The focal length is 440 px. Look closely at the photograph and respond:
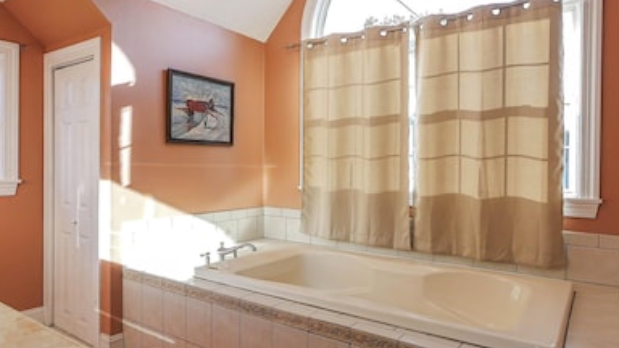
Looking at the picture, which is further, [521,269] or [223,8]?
[223,8]

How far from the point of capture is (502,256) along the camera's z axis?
265 centimetres

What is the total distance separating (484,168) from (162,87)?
7.01 feet

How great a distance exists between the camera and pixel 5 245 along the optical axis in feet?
9.19

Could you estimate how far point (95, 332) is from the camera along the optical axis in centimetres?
271

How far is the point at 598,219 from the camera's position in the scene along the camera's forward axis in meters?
2.52

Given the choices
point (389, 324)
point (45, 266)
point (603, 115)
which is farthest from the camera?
point (45, 266)

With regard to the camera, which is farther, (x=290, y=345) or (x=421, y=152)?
(x=421, y=152)

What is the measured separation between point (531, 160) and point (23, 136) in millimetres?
3256

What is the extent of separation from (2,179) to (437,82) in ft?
9.59

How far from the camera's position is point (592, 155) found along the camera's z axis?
2.51 metres

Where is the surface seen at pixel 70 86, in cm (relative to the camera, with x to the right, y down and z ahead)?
(-167, -61, 290)

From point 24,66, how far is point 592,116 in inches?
141

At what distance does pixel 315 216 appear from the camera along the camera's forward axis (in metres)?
3.36

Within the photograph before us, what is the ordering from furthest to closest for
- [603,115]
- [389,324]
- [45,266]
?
[45,266], [603,115], [389,324]

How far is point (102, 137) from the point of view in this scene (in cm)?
266

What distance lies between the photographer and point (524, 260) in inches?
101

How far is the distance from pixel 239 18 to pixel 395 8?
118 cm

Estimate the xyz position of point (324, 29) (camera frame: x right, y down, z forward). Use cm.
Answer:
(11, -114, 348)

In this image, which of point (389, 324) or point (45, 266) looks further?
point (45, 266)

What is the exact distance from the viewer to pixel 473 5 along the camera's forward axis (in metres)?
2.78

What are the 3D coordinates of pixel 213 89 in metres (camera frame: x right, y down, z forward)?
(-0.74, -0.64, 3.25)

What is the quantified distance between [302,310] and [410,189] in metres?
1.36
